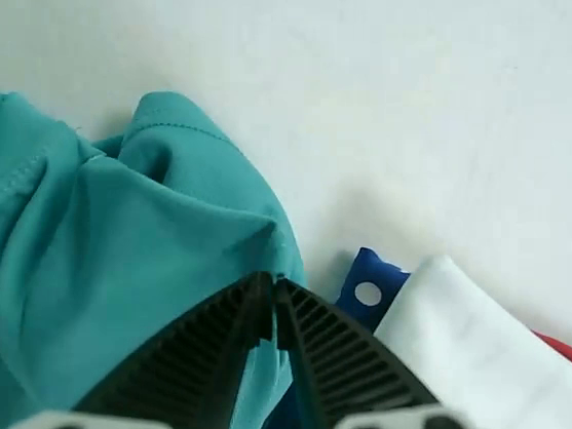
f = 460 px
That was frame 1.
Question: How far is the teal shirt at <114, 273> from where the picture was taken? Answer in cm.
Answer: That's 15.2 centimeters.

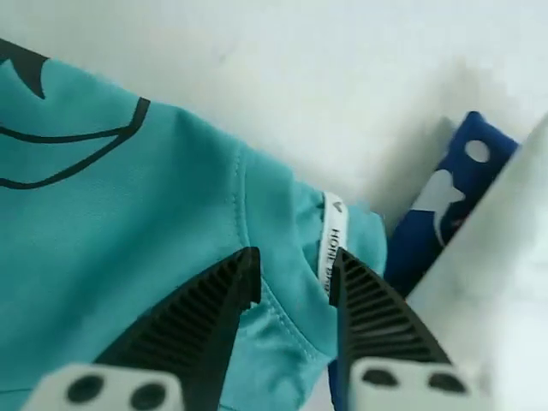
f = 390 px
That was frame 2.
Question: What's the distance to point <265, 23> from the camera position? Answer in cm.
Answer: It's roughly 17.4 centimeters from the lens.

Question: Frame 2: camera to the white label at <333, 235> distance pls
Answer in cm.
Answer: About 16.0 centimeters.

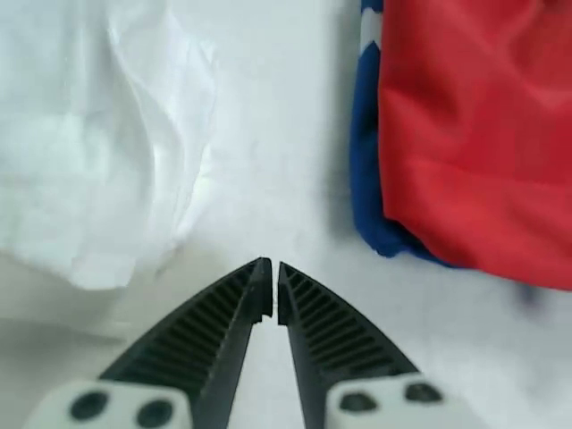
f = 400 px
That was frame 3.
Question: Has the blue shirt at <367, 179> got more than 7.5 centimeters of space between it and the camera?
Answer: Yes.

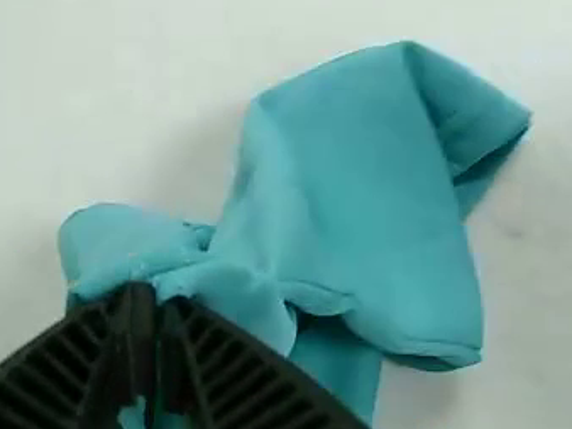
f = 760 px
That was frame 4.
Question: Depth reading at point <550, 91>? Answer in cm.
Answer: 30.2 centimeters, roughly.

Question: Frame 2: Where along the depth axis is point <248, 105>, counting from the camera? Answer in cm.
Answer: Depth: 17.3 centimeters.

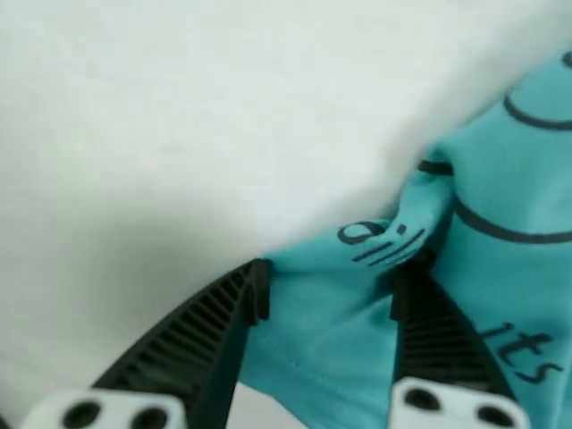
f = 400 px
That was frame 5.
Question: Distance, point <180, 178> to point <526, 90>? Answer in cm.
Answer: About 8.5 centimeters, straight-line.

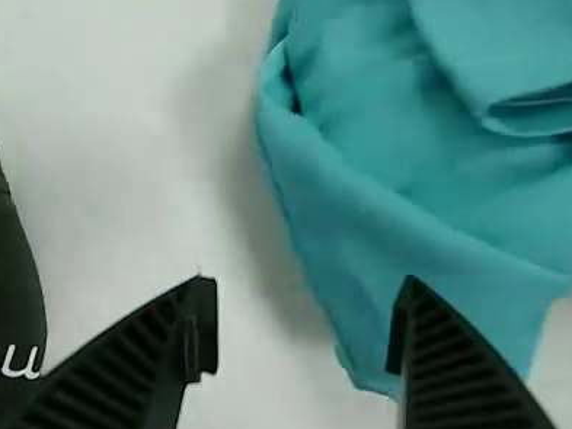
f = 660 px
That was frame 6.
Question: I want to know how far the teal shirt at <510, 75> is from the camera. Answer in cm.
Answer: The camera is 19.5 centimeters from the teal shirt at <510, 75>.

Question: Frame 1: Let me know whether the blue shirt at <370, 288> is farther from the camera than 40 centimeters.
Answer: No.

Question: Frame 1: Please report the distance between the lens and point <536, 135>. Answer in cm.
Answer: The depth is 22.2 centimeters.

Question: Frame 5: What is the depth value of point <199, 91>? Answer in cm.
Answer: Estimated at 9.3 centimeters.

